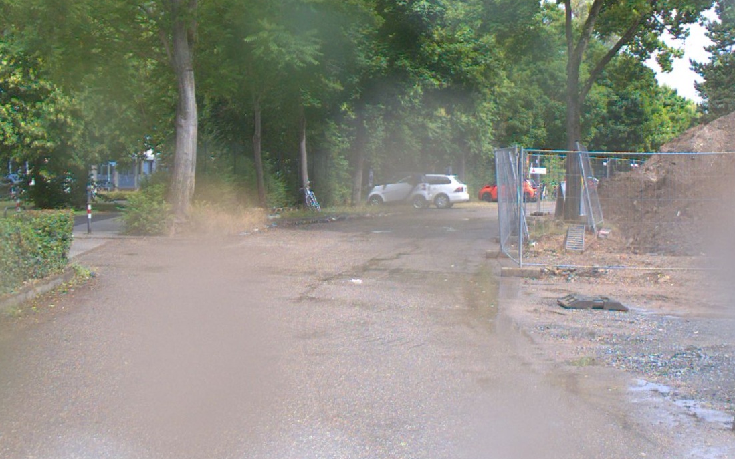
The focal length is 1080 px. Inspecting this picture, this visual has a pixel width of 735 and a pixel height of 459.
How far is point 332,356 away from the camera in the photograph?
10022 millimetres

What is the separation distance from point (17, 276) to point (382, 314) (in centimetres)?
424

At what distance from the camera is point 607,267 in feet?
63.4

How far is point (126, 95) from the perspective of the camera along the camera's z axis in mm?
24245

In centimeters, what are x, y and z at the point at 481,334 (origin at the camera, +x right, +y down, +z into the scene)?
(123, 108, 1164)

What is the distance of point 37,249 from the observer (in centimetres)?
1359

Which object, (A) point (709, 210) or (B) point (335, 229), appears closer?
(A) point (709, 210)

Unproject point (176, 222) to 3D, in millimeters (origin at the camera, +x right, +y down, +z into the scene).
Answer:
(-4220, -145, 24108)

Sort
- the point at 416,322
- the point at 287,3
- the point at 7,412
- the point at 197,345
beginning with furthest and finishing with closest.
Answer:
the point at 287,3, the point at 416,322, the point at 197,345, the point at 7,412

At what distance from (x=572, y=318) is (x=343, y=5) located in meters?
17.6

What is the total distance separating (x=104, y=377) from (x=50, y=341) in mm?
1924

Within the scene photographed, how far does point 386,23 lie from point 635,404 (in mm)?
28327

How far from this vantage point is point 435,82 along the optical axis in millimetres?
37229

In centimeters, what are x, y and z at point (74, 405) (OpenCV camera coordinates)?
(-201, 115, 756)

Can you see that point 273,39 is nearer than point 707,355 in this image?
No

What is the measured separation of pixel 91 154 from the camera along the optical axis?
38.8 metres

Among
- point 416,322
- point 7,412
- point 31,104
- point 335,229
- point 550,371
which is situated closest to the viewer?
point 7,412

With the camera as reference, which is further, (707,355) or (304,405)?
(707,355)

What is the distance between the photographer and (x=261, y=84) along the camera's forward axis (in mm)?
32252

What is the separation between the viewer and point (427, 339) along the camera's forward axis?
11.1m

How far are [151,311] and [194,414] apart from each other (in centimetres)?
568

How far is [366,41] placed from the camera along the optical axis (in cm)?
3490

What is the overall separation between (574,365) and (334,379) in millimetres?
2309
